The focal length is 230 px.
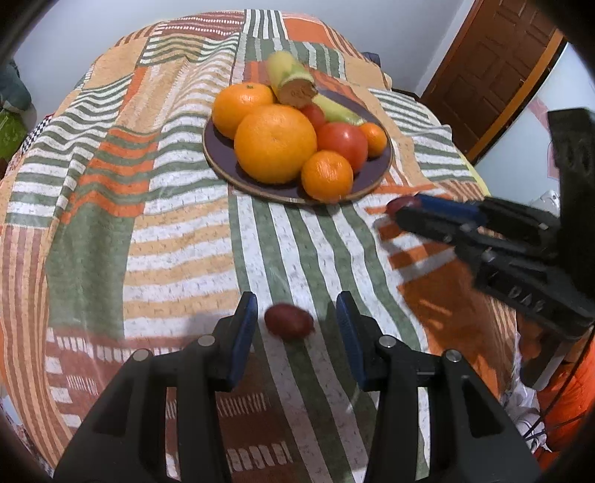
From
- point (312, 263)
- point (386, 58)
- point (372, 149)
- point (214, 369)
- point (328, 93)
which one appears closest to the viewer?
point (214, 369)

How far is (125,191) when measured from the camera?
6.28 inches

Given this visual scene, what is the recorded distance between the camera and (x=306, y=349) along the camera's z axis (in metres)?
0.12

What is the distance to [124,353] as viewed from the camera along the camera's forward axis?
9.6 cm

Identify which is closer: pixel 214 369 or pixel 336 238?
pixel 214 369

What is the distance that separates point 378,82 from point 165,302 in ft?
1.82

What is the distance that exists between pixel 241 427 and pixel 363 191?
18.8 cm

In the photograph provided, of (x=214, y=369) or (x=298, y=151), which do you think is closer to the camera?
(x=214, y=369)

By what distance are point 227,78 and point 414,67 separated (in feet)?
6.71

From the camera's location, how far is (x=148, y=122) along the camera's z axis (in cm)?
20.2

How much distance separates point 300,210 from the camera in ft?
0.58

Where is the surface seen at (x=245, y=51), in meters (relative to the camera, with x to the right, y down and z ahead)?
(-0.094, -0.336, 0.297)

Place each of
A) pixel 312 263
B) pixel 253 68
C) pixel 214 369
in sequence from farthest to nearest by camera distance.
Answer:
pixel 253 68 → pixel 312 263 → pixel 214 369

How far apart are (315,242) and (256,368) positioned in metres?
0.09

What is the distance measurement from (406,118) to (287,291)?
1.063 ft

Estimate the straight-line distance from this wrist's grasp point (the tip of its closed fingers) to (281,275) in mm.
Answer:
22

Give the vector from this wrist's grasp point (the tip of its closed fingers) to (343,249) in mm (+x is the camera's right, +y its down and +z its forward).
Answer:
(32, -28, 31)

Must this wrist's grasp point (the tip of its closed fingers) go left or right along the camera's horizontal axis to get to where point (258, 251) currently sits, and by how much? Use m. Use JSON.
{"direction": "left", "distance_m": 0.027}

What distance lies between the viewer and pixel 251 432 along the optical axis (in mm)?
90

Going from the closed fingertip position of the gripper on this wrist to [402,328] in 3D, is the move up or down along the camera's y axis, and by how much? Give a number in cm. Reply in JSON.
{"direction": "down", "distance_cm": 2.5}

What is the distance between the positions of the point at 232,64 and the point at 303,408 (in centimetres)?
41.1

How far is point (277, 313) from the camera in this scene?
0.12m

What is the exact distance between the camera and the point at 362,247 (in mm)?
165

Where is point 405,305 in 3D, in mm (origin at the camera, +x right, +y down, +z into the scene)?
(76, 47, 147)

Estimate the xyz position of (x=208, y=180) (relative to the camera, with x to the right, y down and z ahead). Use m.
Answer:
(-0.075, -0.049, 0.175)

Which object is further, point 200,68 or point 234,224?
point 200,68

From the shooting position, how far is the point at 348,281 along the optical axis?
0.502ft
